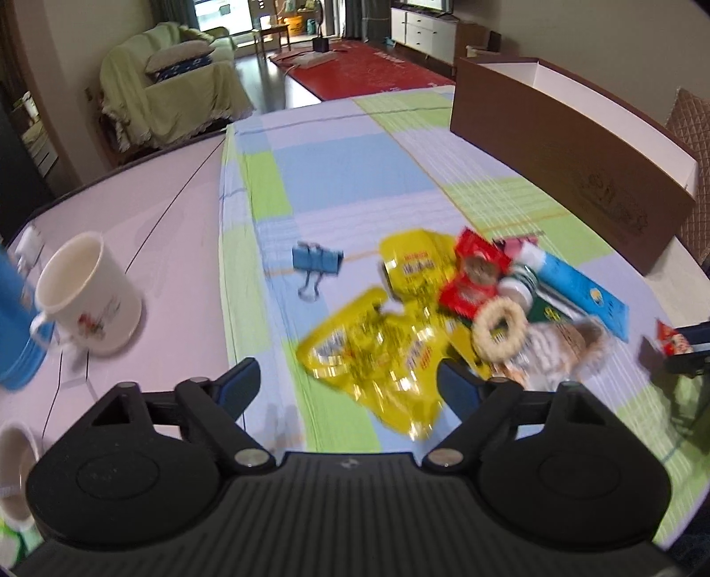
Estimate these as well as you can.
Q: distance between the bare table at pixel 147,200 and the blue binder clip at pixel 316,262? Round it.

29 centimetres

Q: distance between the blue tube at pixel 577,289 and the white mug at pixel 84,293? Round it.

41 centimetres

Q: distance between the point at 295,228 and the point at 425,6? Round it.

407 centimetres

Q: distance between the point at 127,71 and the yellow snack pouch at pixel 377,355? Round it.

208 centimetres

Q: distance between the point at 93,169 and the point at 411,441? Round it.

222 centimetres

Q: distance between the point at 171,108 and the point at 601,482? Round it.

211 centimetres

